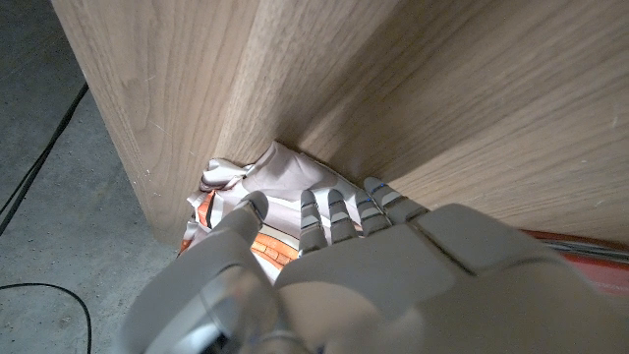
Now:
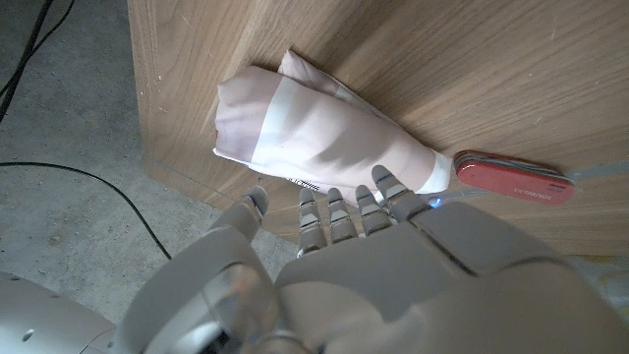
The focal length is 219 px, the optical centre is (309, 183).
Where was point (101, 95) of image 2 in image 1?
[113, 166]
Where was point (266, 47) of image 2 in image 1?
[247, 146]
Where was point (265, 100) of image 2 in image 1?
hidden
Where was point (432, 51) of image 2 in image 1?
[444, 143]
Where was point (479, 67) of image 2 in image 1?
[509, 155]
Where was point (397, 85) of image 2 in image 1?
[404, 173]
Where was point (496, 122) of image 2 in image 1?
[540, 204]
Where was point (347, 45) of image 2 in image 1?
[337, 141]
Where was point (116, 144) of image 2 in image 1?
[127, 211]
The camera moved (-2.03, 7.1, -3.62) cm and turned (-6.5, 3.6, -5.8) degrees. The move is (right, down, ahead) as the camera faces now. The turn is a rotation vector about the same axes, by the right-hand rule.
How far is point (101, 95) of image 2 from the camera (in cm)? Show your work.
In image 1: (113, 166)
Lens distortion: small, but non-square pixels can throw off triangulation
Depth by eye ≈ 84.1 cm
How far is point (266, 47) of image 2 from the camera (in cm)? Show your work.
In image 1: (247, 146)
Lens distortion: small, but non-square pixels can throw off triangulation
Depth by eye ≈ 23.2 cm
